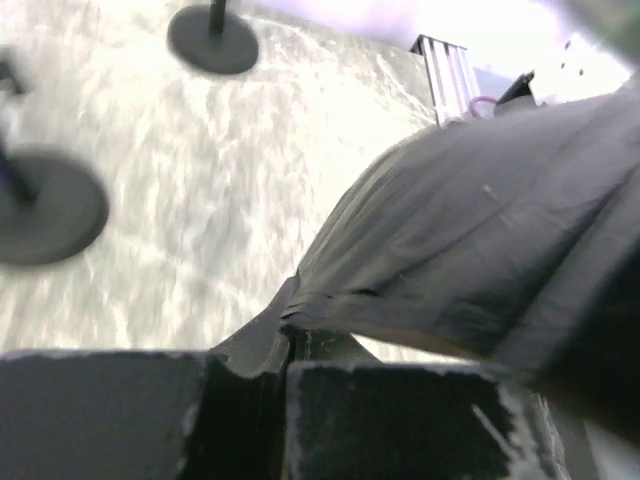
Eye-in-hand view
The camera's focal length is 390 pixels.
viewer distance to the spot at pixel (28, 174): 33 centimeters
the spot at pixel (286, 93) camera depth: 49 centimeters
camera range gap the spot at pixel (268, 252) over the spot at pixel (36, 292): 8 centimeters
camera-to-spot at pixel (154, 280) distance: 34 centimeters
